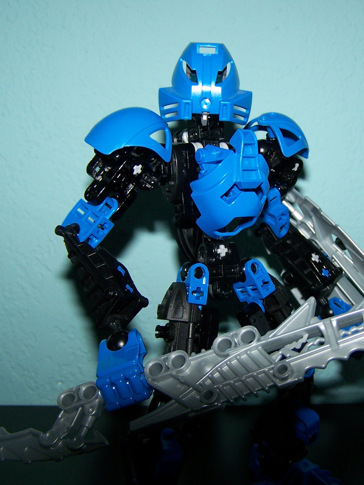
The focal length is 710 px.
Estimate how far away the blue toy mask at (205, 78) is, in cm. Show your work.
Edge pixels: (158, 93), (251, 93)
Actual size: about 3.8 cm
Apparent size = 251 - 158 = 93 px
Distance from the camera = focal length * actual size / apparent size = 710 * 3.8 / 93 = 29.0 cm
